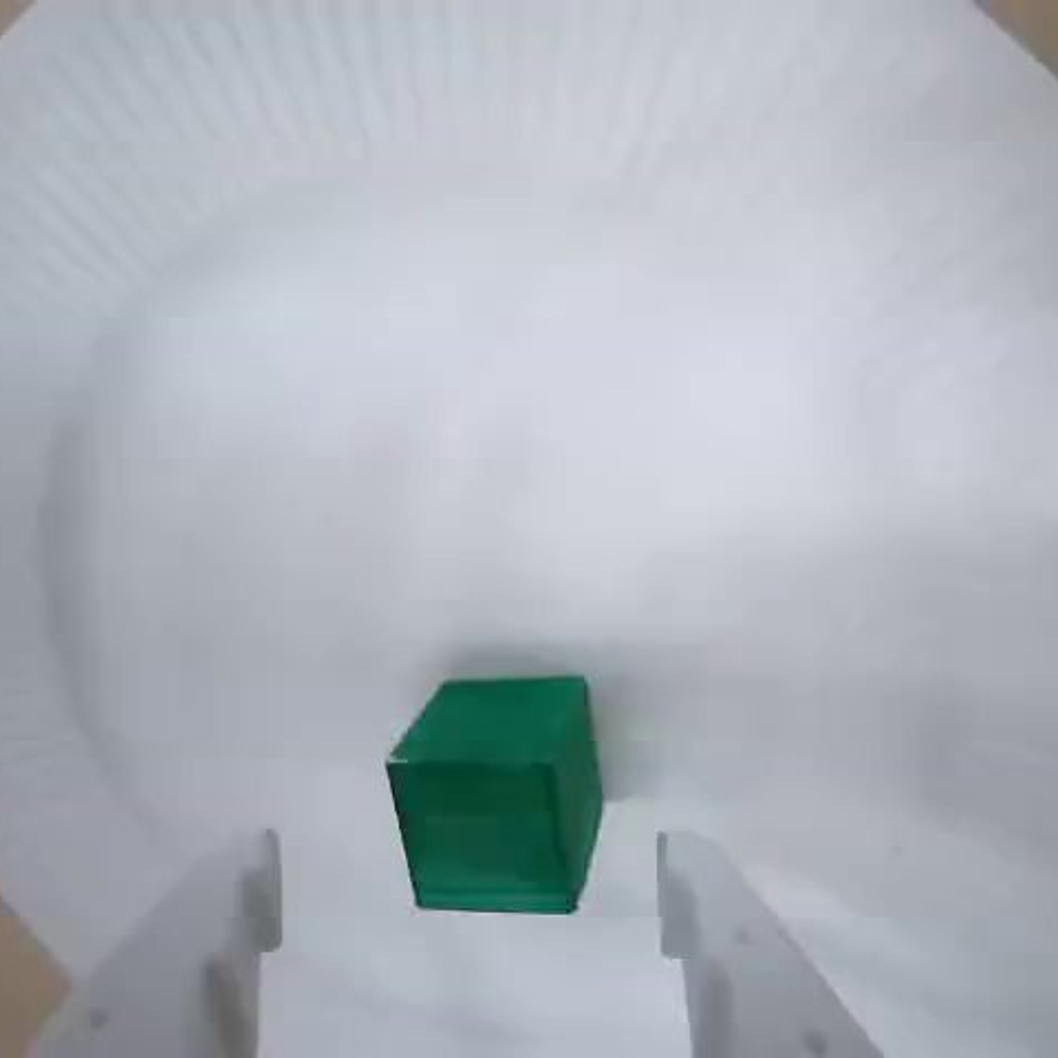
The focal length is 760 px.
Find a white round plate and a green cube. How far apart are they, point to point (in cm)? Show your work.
White round plate: at (532, 331), depth: about 12.7 cm
Green cube: at (492, 796), depth: about 11.8 cm
Offset in the image plane: about 7.5 cm
Depth offset = 12.7 - 11.8 = 0.9 cm
Distance = sqrt(offset in the image plane^2 + depth offset^2) = sqrt(7.5^2 + 0.9^2) = 7.6 cm
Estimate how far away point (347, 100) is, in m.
0.119
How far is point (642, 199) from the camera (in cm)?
11.7
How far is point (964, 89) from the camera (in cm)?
9.9
